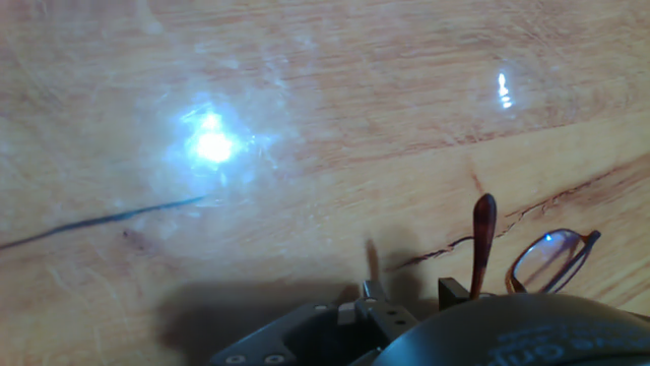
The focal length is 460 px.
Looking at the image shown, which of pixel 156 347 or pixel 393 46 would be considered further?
pixel 393 46

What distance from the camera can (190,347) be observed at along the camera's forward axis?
220 mm

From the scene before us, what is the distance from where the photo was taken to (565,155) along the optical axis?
28.1cm

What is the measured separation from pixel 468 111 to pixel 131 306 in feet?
0.673

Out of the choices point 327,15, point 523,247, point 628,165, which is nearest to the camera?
point 327,15

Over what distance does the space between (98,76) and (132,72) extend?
0.60 inches

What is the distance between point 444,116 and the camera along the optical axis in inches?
10.30

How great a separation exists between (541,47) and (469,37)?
49mm

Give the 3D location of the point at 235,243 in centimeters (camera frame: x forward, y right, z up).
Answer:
(22.8, -4.8, -2.9)

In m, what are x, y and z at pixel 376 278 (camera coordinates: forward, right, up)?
(0.245, 0.024, -0.050)

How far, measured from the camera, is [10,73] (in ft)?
0.678

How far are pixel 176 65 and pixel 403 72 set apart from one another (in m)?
0.120

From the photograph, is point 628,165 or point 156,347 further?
point 628,165

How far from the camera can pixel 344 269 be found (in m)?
0.241

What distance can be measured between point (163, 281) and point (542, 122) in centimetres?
23.1

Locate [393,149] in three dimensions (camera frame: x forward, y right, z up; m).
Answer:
(0.252, 0.034, 0.019)

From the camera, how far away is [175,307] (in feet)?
0.718

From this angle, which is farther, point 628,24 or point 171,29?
point 628,24

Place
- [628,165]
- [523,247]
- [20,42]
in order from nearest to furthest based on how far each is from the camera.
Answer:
1. [20,42]
2. [523,247]
3. [628,165]

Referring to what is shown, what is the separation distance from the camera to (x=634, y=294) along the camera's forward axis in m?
0.288

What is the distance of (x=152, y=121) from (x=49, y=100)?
0.045 metres

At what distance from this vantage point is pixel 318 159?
0.791ft

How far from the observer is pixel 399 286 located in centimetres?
24.9
